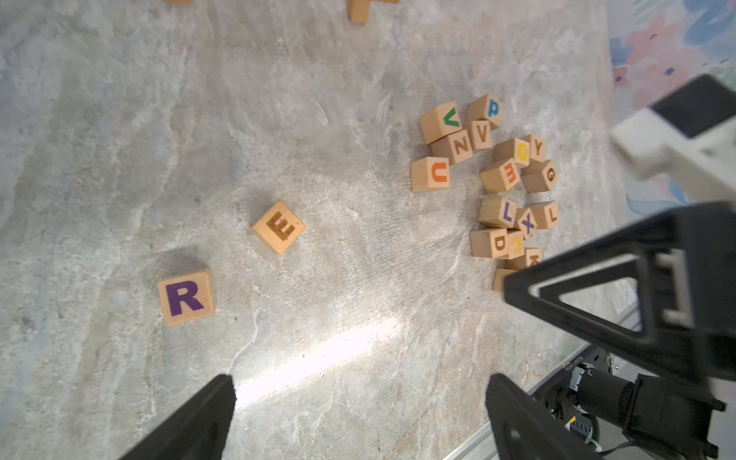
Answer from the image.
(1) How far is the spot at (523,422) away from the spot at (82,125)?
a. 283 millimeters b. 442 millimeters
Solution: a
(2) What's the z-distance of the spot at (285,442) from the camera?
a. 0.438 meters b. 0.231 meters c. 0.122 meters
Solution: b
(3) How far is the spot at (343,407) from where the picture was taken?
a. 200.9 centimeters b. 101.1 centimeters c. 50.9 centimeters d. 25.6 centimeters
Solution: d
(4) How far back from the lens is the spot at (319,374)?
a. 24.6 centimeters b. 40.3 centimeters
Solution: a
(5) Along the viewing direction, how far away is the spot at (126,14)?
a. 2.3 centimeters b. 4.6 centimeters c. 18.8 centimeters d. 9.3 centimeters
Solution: c
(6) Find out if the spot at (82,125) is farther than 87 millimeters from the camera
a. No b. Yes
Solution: b
